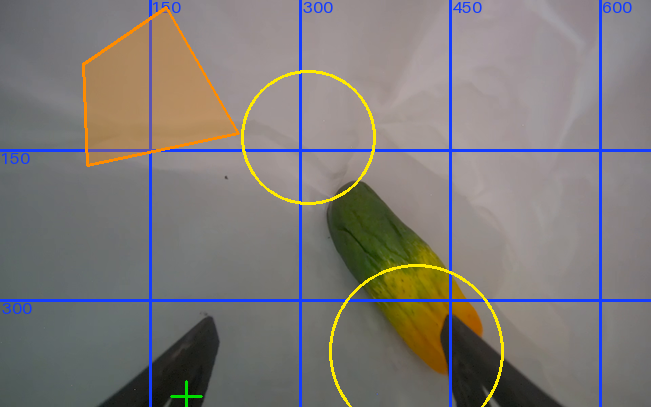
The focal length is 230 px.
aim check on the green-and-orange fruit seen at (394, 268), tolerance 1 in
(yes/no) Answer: no
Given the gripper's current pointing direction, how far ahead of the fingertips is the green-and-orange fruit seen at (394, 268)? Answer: ~1.6 in
